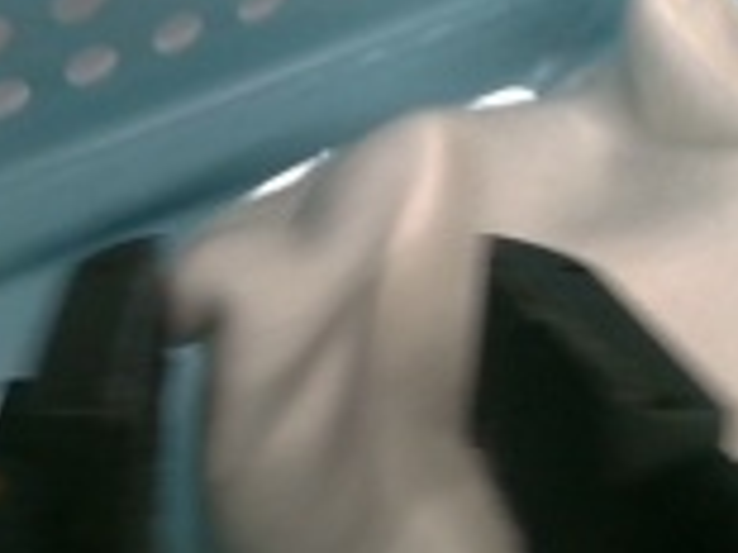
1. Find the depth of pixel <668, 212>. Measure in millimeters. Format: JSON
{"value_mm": 131}
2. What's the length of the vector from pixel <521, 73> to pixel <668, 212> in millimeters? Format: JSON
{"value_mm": 76}
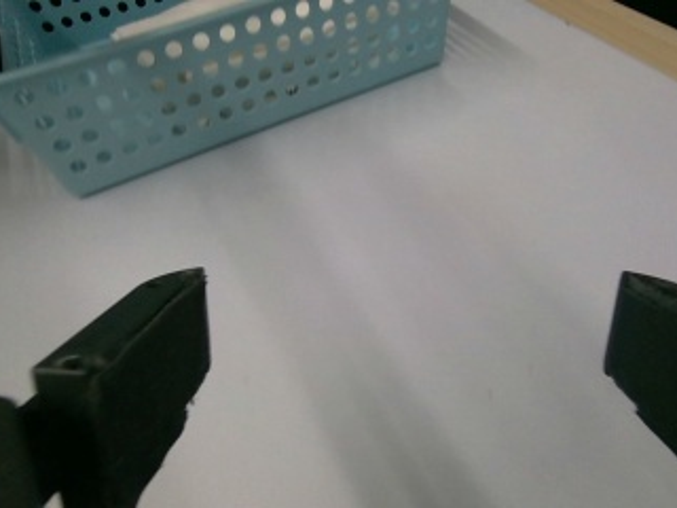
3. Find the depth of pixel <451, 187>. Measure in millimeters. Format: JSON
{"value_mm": 261}
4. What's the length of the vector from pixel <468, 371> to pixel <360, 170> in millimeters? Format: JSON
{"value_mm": 137}
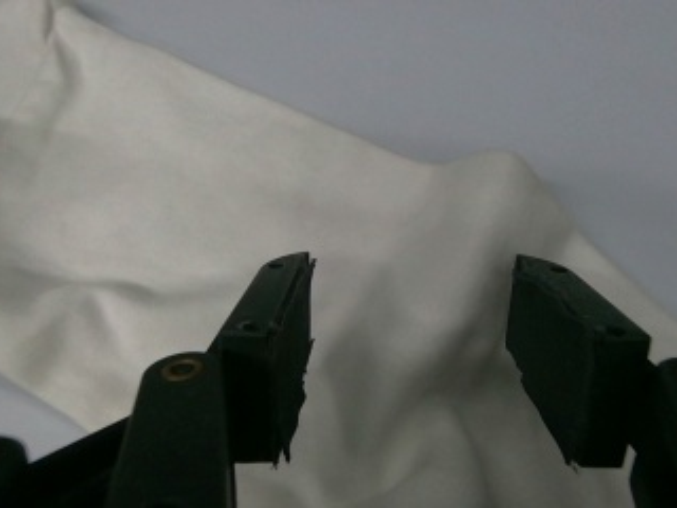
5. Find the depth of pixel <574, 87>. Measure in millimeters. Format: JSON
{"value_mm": 140}
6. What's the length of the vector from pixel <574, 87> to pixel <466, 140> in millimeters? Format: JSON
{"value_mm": 40}
